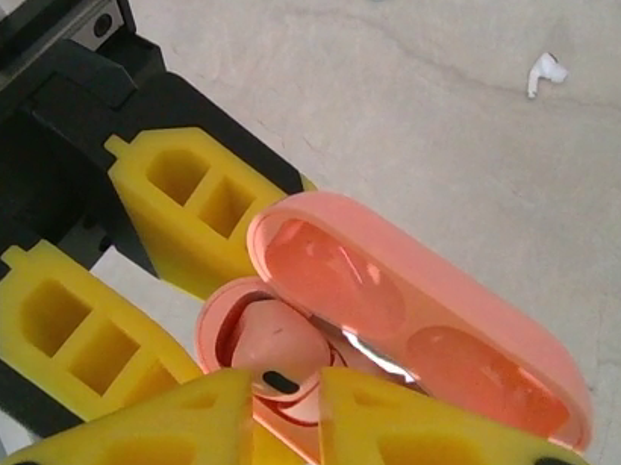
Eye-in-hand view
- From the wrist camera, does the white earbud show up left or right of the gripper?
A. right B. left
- A
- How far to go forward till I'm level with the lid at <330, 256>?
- 1.6 centimetres
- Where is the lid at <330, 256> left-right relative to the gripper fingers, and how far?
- 0.8 centimetres right
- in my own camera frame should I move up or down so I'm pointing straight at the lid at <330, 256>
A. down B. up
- B
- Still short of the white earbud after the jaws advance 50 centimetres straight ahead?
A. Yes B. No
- B
